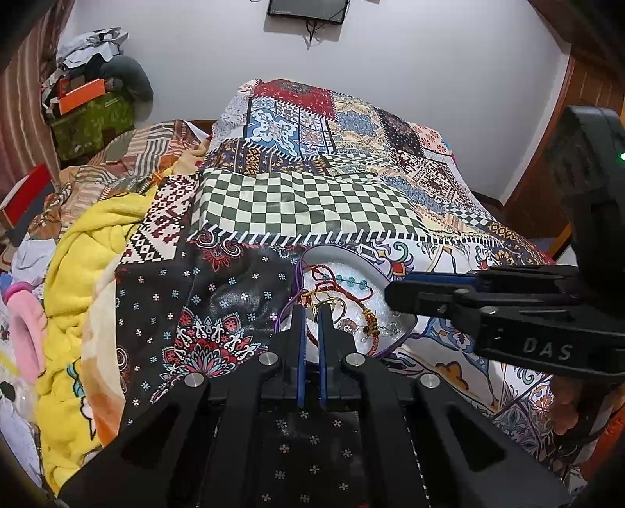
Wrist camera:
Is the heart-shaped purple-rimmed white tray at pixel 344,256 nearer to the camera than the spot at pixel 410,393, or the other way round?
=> The spot at pixel 410,393
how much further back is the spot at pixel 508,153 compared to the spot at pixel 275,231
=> 120.6 cm
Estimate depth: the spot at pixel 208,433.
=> 5.3 cm
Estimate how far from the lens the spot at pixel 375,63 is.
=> 104.2 cm
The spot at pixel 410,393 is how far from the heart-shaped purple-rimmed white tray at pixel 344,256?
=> 13.8 cm
